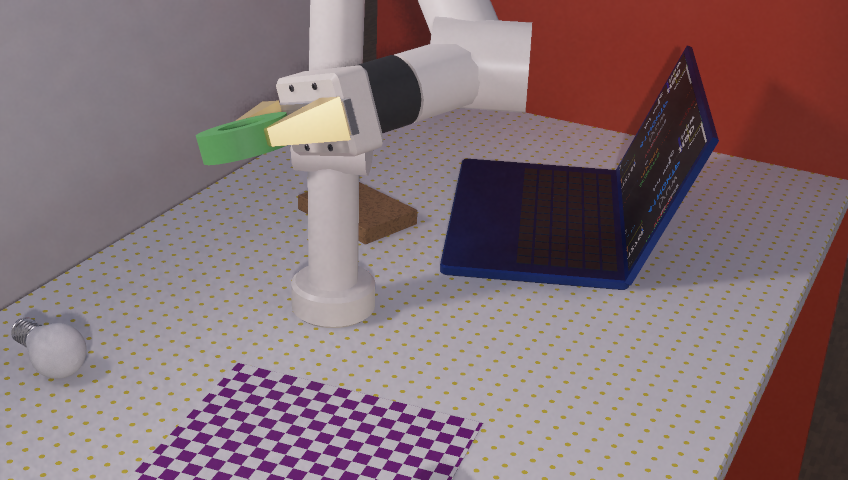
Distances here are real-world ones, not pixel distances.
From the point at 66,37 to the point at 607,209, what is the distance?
0.661 m

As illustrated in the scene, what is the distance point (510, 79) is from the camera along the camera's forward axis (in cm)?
85.3

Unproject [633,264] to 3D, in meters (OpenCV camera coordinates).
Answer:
(0.227, 0.026, 1.295)

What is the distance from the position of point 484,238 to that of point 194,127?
459 millimetres

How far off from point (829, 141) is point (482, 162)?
1.513ft

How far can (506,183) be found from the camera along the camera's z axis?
1517mm

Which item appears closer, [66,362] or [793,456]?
[66,362]

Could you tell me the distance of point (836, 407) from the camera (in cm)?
267.1

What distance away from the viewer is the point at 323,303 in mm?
1197

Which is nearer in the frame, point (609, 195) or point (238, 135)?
point (238, 135)

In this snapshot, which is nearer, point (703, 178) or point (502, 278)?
point (502, 278)

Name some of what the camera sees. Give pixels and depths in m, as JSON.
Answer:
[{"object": "laptop", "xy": [583, 203], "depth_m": 1.472}]

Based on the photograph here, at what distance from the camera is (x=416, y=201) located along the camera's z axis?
1488mm

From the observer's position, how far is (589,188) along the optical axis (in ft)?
4.955

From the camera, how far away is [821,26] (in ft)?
5.028

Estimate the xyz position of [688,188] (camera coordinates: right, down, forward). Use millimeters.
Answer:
(274, -53, 1242)

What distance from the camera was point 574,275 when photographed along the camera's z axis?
130.7 centimetres

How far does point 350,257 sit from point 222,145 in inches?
17.81
